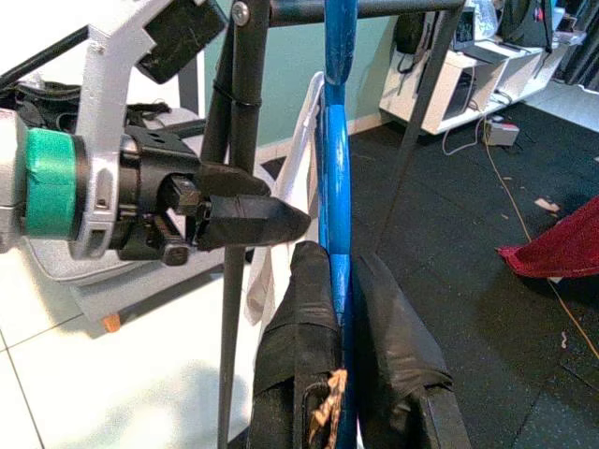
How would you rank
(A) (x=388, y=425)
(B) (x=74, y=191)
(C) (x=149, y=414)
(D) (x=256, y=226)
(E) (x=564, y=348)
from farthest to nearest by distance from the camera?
(E) (x=564, y=348) > (C) (x=149, y=414) > (D) (x=256, y=226) > (B) (x=74, y=191) > (A) (x=388, y=425)

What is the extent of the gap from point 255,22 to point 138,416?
873 mm

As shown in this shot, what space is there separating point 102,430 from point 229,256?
0.707 metres

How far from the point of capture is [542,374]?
3.200ft

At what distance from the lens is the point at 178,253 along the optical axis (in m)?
0.176

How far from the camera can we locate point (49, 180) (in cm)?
15.3

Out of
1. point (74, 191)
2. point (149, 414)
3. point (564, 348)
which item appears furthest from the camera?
point (564, 348)

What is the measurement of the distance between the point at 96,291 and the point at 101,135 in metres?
0.700

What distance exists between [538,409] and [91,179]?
1099mm

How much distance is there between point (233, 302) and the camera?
14.62 inches

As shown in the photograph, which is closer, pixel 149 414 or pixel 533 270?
pixel 149 414

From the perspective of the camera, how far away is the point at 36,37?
0.836 meters

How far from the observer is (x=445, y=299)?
112.1cm

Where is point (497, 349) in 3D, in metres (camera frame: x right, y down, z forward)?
(0.529, 0.345, 1.014)

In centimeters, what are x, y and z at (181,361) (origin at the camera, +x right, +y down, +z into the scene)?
(-28.6, 33.7, 90.7)

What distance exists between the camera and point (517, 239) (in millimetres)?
1375

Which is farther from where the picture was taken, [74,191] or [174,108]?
[174,108]

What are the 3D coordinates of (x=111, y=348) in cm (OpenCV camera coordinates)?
(-45.4, 30.7, 90.9)

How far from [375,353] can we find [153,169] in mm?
146

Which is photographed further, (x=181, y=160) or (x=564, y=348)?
(x=564, y=348)

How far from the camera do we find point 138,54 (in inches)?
6.23

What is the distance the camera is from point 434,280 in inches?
46.23
